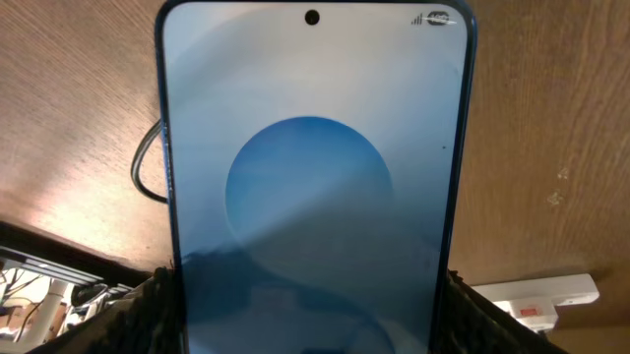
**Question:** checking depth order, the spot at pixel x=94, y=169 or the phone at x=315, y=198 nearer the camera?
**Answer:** The phone at x=315, y=198 is in front.

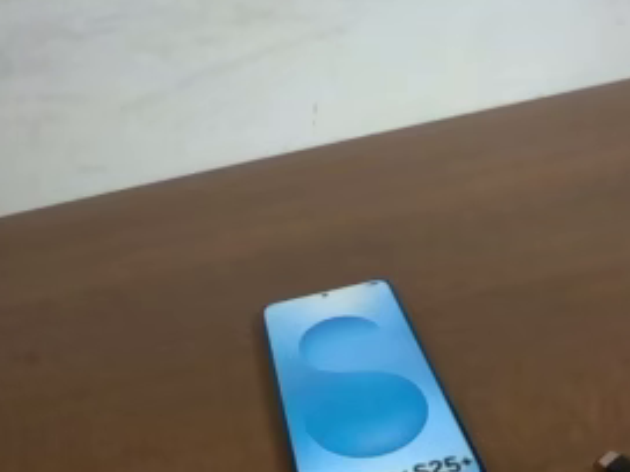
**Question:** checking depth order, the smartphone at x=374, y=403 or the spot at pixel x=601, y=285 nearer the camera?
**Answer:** The smartphone at x=374, y=403 is in front.

